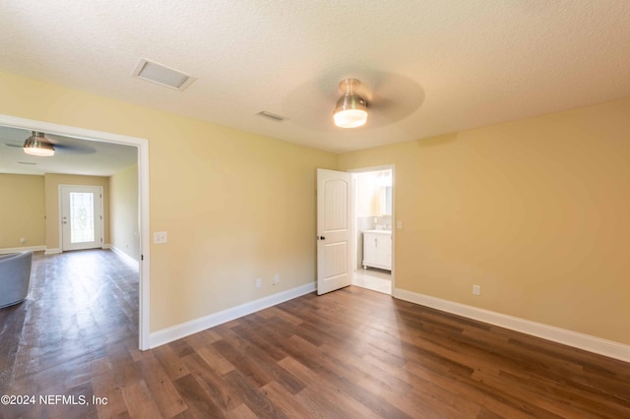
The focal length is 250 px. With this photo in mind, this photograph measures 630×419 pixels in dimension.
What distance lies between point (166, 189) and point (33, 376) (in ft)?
6.23

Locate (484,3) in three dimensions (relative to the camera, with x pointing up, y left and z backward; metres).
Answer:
(1.04, -0.86, -1.25)

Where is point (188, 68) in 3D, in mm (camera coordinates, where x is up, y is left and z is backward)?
(1042, 933, -1827)

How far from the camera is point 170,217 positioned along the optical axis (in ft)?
8.93

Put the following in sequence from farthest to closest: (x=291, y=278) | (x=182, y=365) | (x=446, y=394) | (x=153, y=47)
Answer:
(x=291, y=278)
(x=182, y=365)
(x=446, y=394)
(x=153, y=47)

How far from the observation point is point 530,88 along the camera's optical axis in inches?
82.8

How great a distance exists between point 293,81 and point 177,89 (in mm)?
1035

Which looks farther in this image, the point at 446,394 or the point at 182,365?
the point at 182,365

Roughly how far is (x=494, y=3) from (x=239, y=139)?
9.20 ft

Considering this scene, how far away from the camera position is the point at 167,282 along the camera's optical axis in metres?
2.71

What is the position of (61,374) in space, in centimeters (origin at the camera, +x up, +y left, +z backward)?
(-142, 218, -213)

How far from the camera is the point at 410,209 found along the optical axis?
12.4ft

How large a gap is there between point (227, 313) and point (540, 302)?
12.1ft

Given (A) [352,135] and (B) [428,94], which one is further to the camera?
(A) [352,135]

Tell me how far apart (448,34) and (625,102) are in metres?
2.30

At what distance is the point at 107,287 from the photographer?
4.42m

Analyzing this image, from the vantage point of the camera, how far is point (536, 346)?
2576mm

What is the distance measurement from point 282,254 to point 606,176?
381cm

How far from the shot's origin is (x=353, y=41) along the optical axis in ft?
5.02

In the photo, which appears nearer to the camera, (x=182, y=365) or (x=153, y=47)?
(x=153, y=47)

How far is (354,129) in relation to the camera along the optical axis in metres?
3.26

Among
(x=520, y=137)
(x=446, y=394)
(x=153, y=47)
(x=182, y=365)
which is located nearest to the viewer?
(x=153, y=47)

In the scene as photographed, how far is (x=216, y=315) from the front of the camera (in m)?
3.08
